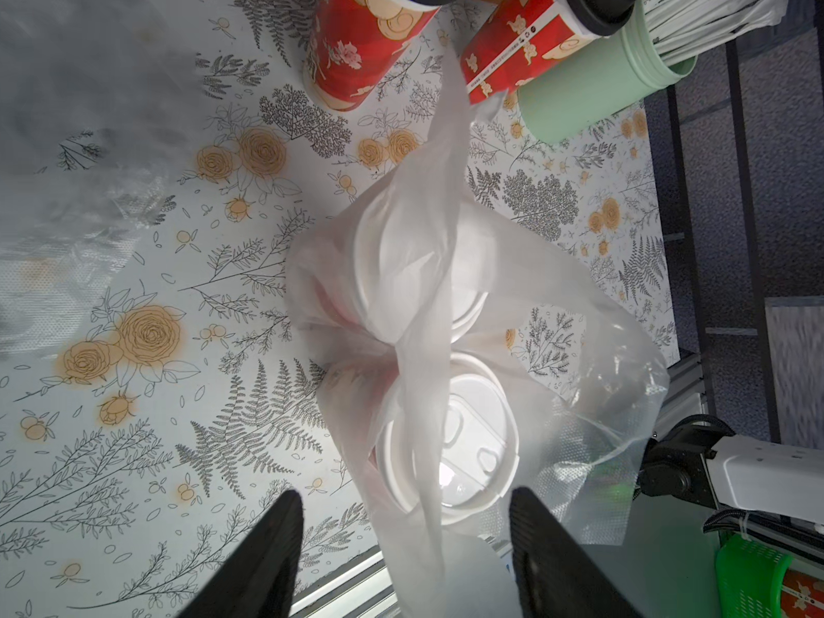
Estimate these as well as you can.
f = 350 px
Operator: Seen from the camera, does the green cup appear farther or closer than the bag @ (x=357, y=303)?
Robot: farther
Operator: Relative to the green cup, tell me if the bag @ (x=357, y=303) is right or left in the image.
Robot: left
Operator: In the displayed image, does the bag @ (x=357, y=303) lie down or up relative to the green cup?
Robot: down
